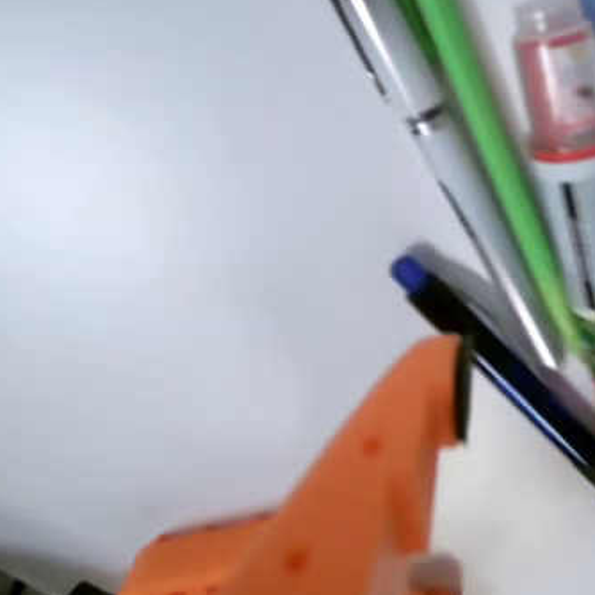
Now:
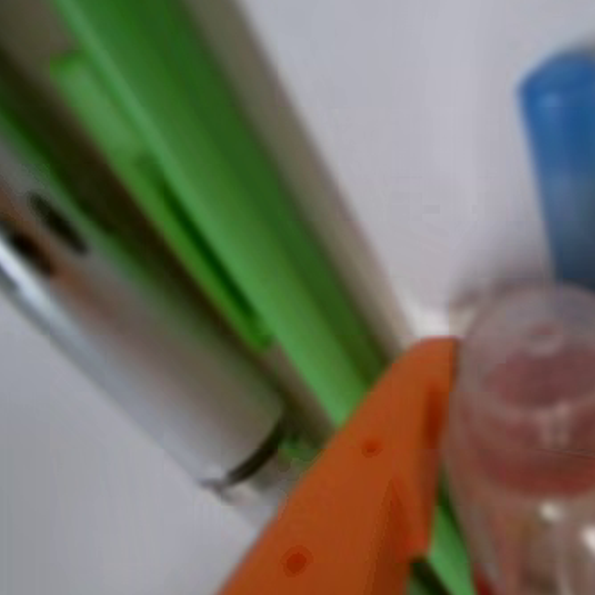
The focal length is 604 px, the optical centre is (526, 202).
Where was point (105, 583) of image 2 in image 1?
[307, 267]
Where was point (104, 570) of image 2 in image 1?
[308, 256]
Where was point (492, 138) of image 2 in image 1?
out of view
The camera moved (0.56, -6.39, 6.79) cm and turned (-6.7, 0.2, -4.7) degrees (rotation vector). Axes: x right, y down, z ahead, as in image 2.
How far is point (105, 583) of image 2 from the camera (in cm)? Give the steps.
Match in image 1: (307, 267)
Lens distortion: small
Corrected for the turn = (307, 267) rotated by (6.7, -0.2, 4.7) degrees = (304, 178)
Shift in y = 178 − 583 = -405 px
Pixels from centre = 178 − 202 = -24 px
Depth = (focal length × move down − pixels from centre × move ahead) / shift = (604 × (-6.39) − (-24) × 6.79) / (-405) = (-3859.56 − (-162.96)) / (-405) = -3696.6 / (-405) = 9.1 cm
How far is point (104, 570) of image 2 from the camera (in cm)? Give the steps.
Match in image 1: (308, 256)
Lens distortion: small
Corrected for the turn = (308, 256) rotated by (6.7, -0.2, 4.7) degrees = (305, 167)
Shift in y = 167 − 570 = -403 px
Pixels from centre = 167 − 202 = -35 px
Depth = (focal length × move down − pixels from centre × move ahead) / shift = (604 × (-6.39) − (-35) × 6.79) / (-403) = (-3859.56 − (-237.65)) / (-403) = -3621.91 / (-403) = 9.0 cm
